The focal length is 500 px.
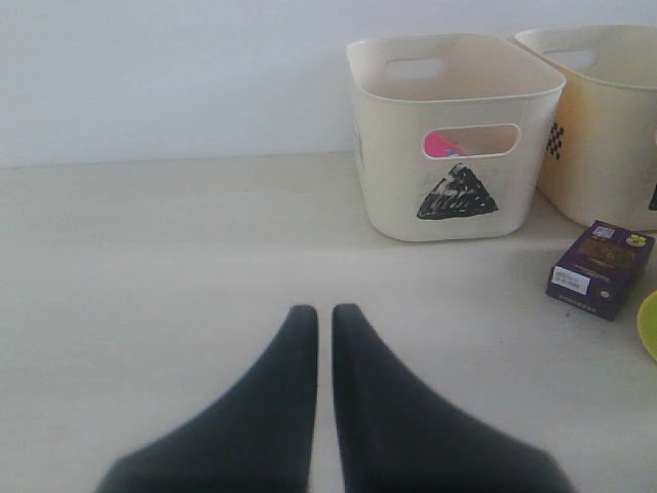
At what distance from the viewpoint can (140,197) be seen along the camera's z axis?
59.5 cm

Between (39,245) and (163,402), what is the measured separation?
27.1cm

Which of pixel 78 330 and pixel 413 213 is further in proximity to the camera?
pixel 413 213

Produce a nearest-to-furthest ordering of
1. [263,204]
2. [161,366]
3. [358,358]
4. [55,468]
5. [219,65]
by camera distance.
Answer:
[358,358]
[55,468]
[161,366]
[263,204]
[219,65]

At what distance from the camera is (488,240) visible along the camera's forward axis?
479 mm

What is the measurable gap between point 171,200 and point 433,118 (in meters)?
0.32

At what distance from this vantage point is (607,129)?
430 millimetres

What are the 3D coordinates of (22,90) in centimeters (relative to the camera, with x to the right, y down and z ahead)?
(-37.4, -16.3, 62.8)

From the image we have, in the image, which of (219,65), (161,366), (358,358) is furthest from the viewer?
(219,65)

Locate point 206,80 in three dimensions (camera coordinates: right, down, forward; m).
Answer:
(-0.148, -0.177, 0.628)

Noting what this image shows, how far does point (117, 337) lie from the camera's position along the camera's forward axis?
1.284 ft

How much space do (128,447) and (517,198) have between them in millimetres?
364

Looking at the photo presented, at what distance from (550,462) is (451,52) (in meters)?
0.47

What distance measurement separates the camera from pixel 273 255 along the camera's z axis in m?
0.48

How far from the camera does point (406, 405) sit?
70 millimetres

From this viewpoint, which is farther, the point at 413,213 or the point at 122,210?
the point at 122,210

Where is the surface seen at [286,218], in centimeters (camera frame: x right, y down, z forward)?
(-4.2, -0.6, 53.5)

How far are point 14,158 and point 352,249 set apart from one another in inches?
19.37

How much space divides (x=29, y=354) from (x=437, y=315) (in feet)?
1.01

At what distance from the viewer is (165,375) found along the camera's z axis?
0.35 meters

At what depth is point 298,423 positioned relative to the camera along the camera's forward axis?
0.222ft

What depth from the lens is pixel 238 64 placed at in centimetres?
61.8

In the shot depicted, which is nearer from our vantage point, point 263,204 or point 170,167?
point 263,204
